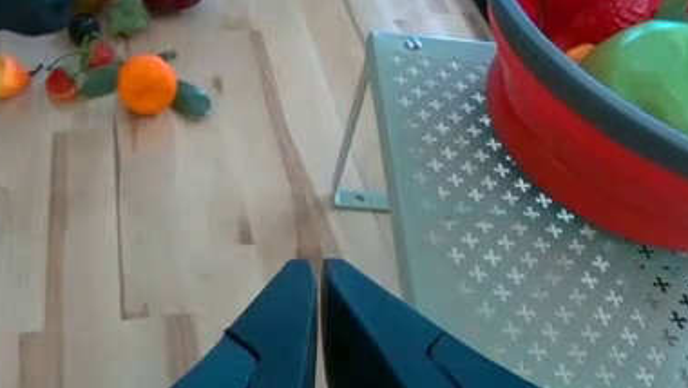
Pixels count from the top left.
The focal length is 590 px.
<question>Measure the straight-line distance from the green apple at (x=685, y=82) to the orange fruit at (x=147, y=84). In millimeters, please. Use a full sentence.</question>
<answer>Measured point to point, the green apple at (x=685, y=82) and the orange fruit at (x=147, y=84) are 325 millimeters apart.</answer>
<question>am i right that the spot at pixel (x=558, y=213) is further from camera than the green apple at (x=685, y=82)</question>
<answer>Yes</answer>
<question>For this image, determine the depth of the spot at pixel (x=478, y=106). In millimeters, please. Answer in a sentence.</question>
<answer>The distance from the camera to the spot at pixel (x=478, y=106) comes out to 304 millimeters.</answer>
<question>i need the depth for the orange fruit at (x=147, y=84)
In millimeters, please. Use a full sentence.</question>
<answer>The orange fruit at (x=147, y=84) is at a depth of 411 millimeters.</answer>
